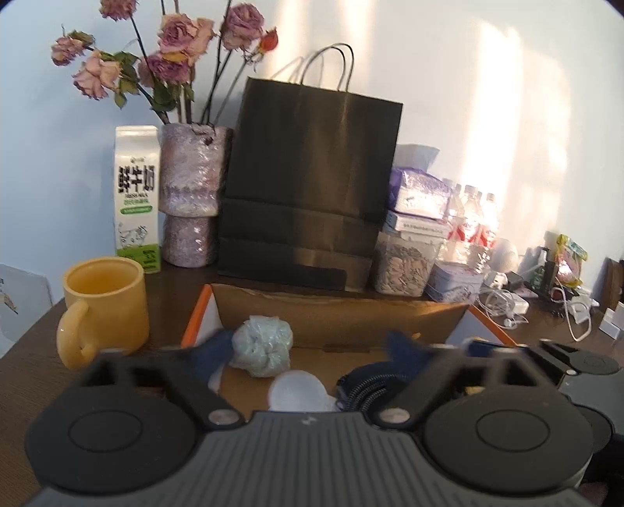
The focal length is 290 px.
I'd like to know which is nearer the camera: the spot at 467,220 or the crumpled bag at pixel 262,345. crumpled bag at pixel 262,345
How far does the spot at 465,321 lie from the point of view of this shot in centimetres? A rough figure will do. 34
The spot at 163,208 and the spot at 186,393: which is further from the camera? spot at 163,208
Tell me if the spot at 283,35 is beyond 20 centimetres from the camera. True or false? true
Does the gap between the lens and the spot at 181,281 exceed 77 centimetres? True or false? false
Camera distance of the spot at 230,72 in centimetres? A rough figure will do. 45
